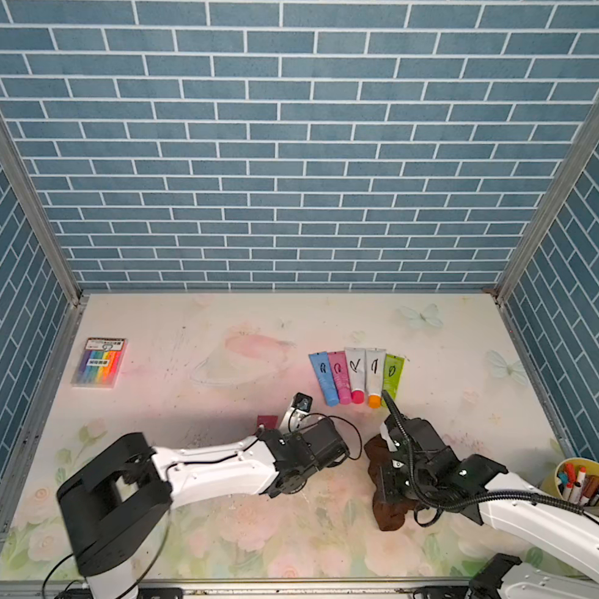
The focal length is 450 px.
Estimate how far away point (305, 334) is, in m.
1.151
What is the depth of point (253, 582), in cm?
79.9
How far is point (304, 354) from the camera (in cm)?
109.4
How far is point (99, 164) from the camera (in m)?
0.977
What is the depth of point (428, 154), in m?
0.964
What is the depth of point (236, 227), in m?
1.107
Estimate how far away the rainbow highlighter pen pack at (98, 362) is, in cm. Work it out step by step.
Endpoints: (92, 387), (105, 337)
Physical size ≈ 12.5 cm
Size in pixels = √((105 − 92)² + (387 − 337)²) = 52 px
Distance = focal length × physical size / size in pixels = 450 × 12.5 / 52 = 108.2 cm
